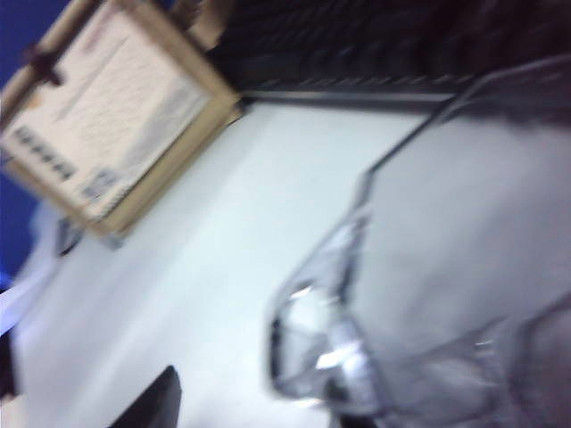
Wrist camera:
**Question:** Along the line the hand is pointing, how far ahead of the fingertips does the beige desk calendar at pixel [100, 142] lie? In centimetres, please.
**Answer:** The beige desk calendar at pixel [100, 142]: 28.8 centimetres.

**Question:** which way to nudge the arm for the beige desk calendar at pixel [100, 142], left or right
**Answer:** I'd say left.

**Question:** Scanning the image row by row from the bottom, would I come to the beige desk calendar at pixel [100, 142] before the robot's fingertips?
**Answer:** No.

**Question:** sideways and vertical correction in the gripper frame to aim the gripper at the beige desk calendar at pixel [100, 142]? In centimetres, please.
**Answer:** You'd move 17.2 centimetres left and 5.9 centimetres down.

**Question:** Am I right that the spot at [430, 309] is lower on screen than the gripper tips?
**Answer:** No.

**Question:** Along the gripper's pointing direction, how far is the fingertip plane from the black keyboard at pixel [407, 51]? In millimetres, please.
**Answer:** Around 160 millimetres forward.

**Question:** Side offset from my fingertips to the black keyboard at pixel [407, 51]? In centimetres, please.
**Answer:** Something like 6.5 centimetres right.

